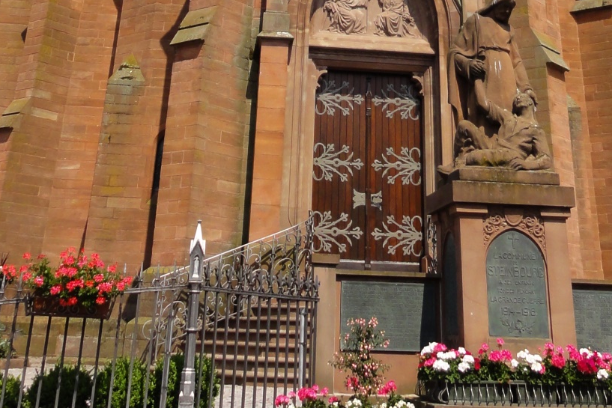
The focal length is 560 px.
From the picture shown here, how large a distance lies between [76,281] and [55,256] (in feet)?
30.0

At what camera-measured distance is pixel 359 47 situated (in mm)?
12426

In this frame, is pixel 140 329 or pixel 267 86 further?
pixel 267 86

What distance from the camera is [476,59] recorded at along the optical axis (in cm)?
657

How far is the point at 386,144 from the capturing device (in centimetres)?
1245

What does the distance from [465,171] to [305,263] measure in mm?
4344

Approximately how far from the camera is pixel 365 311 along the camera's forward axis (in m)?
6.98

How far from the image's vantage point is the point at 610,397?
493cm

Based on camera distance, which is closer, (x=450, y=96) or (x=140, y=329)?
(x=450, y=96)

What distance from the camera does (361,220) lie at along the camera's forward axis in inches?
473

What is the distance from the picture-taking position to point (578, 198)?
13262mm

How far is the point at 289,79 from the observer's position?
1194 cm

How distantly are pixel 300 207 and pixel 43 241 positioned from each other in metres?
6.18

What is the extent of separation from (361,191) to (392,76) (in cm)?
288

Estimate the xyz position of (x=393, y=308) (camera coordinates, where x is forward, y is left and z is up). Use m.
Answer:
(6.87, -1.09, -1.29)

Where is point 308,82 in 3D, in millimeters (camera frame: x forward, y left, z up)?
(12295, -70, 2678)

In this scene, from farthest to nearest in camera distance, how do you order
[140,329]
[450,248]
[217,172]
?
1. [217,172]
2. [140,329]
3. [450,248]

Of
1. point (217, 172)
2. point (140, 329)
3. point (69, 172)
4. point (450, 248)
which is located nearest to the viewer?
point (450, 248)

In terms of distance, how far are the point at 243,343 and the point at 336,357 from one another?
2.91 meters

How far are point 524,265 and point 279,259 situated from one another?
5.25 meters

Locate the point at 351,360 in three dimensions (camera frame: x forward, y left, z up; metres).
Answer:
(5.30, -0.44, -1.50)

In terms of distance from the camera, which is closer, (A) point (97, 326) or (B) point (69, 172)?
(A) point (97, 326)

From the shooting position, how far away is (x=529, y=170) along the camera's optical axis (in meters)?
6.02
